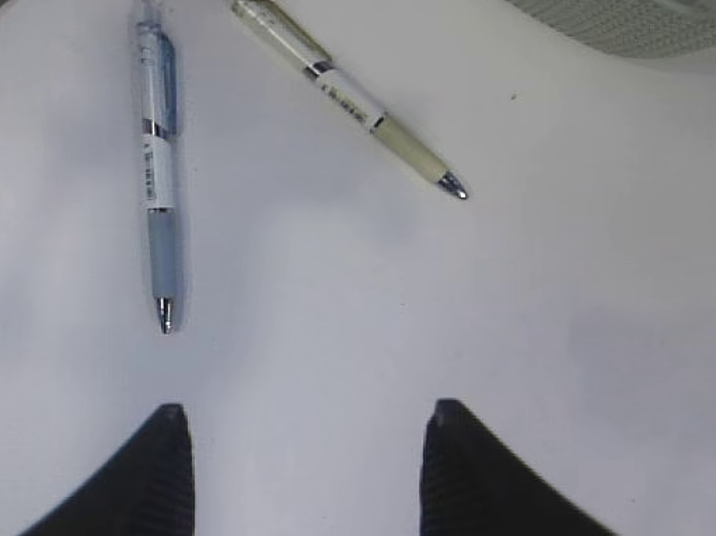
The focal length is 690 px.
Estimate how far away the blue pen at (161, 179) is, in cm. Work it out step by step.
True size ≈ 15.2 cm
Edges: (153, 0), (169, 332)
Size in the image = √((169 − 153)² + (332 − 0)²) = 332 px
Depth = focal length × true size / size in the image = 690 × 15.2 / 332 = 31.6 cm
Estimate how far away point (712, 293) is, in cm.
34.0
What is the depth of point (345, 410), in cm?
31.9
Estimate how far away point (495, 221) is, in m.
0.33
